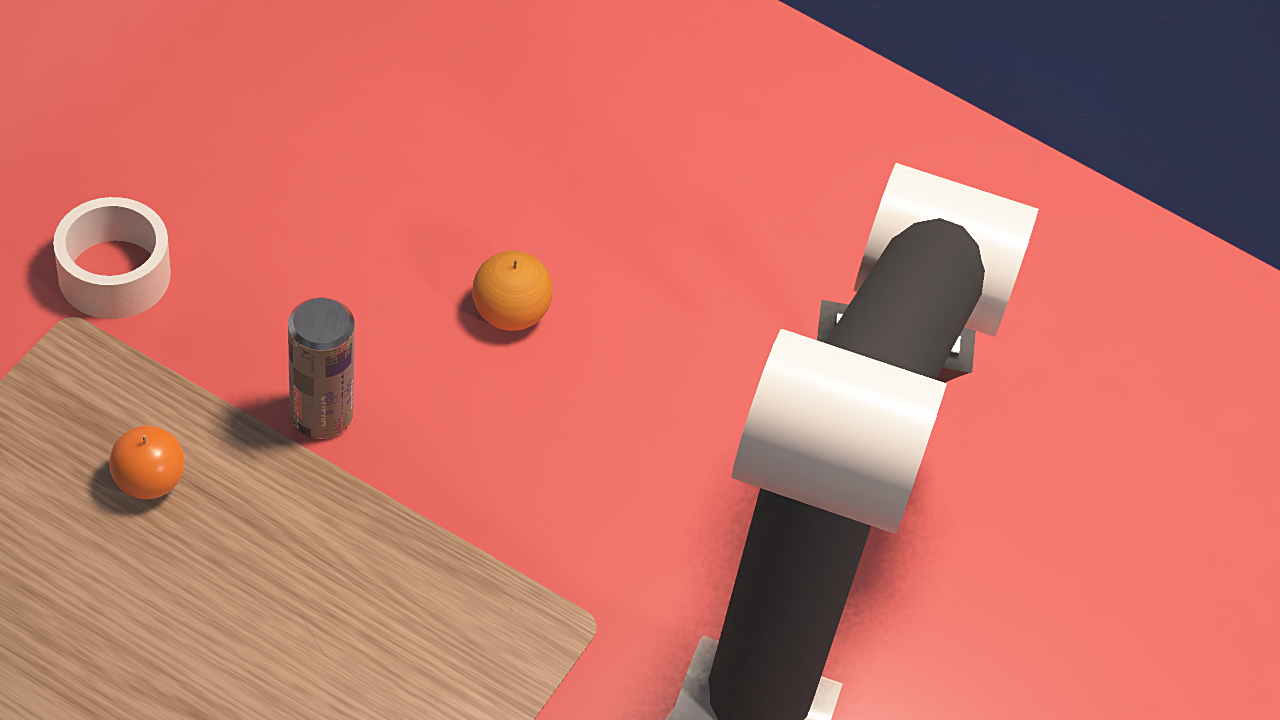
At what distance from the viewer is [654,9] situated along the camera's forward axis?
7.955ft

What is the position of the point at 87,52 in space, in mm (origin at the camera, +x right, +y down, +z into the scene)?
(-511, -285, 2318)

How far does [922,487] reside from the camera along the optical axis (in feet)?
6.985

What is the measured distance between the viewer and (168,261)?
215.4 cm

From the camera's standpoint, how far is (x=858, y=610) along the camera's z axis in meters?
2.051

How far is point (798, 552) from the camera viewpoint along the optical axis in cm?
164.0

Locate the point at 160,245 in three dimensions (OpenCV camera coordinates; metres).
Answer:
(-0.409, -0.098, 2.136)

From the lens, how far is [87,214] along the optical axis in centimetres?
215.2

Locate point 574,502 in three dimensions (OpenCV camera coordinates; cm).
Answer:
(-5.4, 11.9, 208.4)

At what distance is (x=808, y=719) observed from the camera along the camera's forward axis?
1.825 metres

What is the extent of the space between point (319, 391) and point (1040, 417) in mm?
628

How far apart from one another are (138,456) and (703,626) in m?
0.473

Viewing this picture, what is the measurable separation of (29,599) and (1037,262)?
94.2 cm

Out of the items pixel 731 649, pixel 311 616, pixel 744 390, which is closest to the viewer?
pixel 731 649

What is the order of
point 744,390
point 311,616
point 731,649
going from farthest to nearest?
point 744,390 → point 311,616 → point 731,649

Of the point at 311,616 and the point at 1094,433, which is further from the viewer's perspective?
the point at 1094,433

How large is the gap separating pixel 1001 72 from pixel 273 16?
1.292 m

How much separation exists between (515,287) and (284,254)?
0.221 m

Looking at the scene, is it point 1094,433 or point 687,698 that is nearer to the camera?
point 687,698

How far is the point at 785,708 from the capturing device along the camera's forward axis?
1.788 metres

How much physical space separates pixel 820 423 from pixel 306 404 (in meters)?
0.633

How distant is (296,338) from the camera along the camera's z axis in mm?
1992
